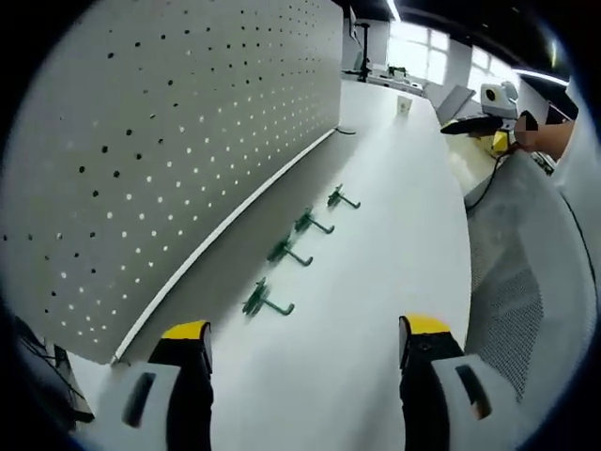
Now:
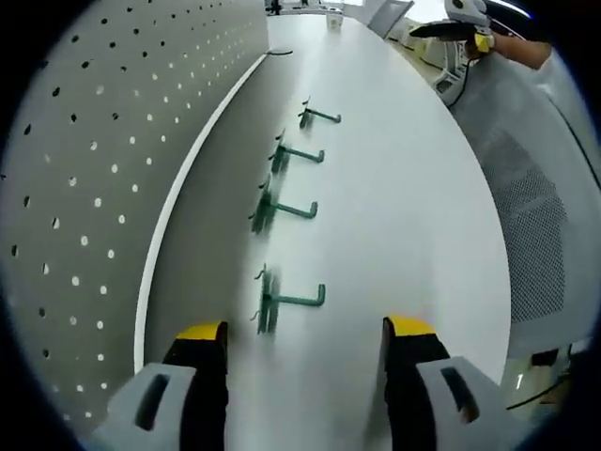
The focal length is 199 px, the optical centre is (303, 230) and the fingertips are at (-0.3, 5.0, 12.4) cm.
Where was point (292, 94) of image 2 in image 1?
[335, 176]
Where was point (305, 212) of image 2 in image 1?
[303, 261]
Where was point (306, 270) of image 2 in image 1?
[289, 293]
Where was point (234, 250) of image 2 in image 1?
[252, 265]
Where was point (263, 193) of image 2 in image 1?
[284, 239]
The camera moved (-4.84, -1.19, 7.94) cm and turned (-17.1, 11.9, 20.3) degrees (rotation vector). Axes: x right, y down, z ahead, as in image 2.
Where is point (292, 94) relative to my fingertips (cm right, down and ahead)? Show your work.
Match in image 1: (335, 176)
Lens distortion: too large to triangulate
Estimated depth ≈ 22.3 cm
Right of the camera ≈ -1.5 cm
Down from the camera ≈ -18.3 cm
Offset = (right, down, depth) − fingertips = (-1.5, -18.3, 22.3) − (-0.3, 5.0, 12.4) = (-1.2, -23.3, 9.9) cm
Is that point where the fingertips would close? no
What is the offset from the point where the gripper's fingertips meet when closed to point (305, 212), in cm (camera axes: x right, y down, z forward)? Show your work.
Match in image 1: (303, 261)
Lens distortion: small
Corrected for the turn = (303, 261) rotated by (17.1, -11.9, -20.3) degrees = (262, 208)
Shift in x = 262 − 305 = -43 px
Pixels from centre = 262 − 303 = -41 px
Depth = (focal length × move right − pixels from centre × move ahead) ÷ shift = (199 × (-4.84) − (-41) × 7.94) ÷ (-43) = (-963.16 − (-325.54)) ÷ (-43) = -637.62 ÷ (-43) = 14.8 cm
Right of the camera = (x − centre x) × depth ÷ focal length = (305 − 303) × 14.8 ÷ 199 = 0.1 cm
Down from the camera = (y − centre y) × depth ÷ focal length = (212 − 230) × 14.8 ÷ 199 = -1.3 cm
Offset = (right, down, depth) − fingertips = (0.1, -1.3, 14.8) − (-0.3, 5.0, 12.4) = (0.4, -6.3, 2.4) cm
Is that point where the fingertips would close? no
